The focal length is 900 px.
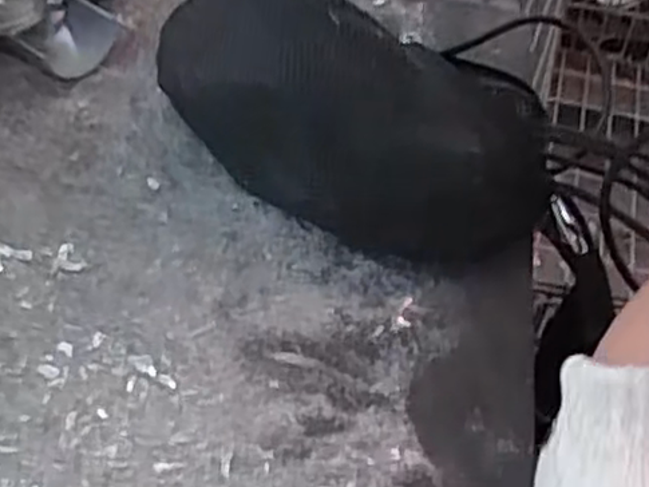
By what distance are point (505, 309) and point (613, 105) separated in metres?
1.291

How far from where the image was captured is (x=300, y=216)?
0.492 meters

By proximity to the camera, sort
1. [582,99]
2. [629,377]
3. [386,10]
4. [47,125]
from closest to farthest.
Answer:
1. [629,377]
2. [47,125]
3. [386,10]
4. [582,99]

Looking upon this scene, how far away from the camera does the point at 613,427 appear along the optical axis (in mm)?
311

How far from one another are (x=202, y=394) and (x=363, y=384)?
76mm

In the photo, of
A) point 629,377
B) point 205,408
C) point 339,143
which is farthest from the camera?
point 339,143

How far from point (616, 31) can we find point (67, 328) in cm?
145.5

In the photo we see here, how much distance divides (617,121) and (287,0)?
1.226 meters

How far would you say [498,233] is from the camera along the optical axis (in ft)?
1.615

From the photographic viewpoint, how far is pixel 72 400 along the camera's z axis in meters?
0.413

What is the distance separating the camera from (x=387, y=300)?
470 mm

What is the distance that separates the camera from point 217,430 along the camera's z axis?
408 millimetres

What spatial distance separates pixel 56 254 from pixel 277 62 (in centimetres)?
16.1

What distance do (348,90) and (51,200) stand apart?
17.8 cm

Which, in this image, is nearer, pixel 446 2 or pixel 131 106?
pixel 131 106

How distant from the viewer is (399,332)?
0.454 m

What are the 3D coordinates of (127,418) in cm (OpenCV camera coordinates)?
(-8.9, 7.9, 41.0)

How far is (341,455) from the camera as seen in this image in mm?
404

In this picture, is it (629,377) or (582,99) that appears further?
(582,99)

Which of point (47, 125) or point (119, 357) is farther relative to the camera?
point (47, 125)

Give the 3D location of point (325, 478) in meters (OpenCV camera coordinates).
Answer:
(0.001, 0.103, 0.395)

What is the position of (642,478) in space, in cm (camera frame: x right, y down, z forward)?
(10.4, 7.7, 29.6)

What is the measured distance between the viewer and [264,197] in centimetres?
50.5
